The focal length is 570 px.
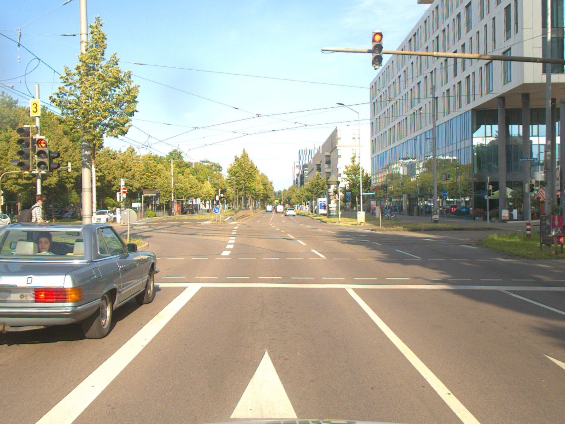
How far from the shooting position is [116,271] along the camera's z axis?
271 inches

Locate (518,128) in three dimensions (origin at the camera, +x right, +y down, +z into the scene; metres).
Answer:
(23.90, -8.02, 57.65)

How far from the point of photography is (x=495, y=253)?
61.9ft

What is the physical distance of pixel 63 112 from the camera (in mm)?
17756

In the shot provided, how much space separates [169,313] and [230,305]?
1.16 meters

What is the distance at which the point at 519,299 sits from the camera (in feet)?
32.7

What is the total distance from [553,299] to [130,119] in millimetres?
13515

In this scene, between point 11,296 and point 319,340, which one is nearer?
point 11,296

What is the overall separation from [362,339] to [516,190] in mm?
48001

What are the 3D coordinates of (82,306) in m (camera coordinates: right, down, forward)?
(-2.05, 0.92, 5.84)

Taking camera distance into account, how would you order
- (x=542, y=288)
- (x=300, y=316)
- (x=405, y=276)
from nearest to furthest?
(x=300, y=316), (x=542, y=288), (x=405, y=276)

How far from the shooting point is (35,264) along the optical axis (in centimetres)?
635

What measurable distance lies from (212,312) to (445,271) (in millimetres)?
7495

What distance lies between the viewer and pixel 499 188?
51422 mm

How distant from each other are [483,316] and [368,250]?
37.8 feet

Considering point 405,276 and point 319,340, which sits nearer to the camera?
point 319,340

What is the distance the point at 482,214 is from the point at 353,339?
53.0 metres

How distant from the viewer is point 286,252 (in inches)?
758

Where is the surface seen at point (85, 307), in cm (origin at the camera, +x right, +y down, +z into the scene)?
(-204, 94, 590)

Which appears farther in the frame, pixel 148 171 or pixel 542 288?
pixel 148 171

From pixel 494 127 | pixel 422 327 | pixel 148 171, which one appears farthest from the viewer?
pixel 148 171

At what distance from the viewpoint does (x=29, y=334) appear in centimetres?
630

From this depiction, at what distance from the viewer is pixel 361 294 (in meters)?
10.4
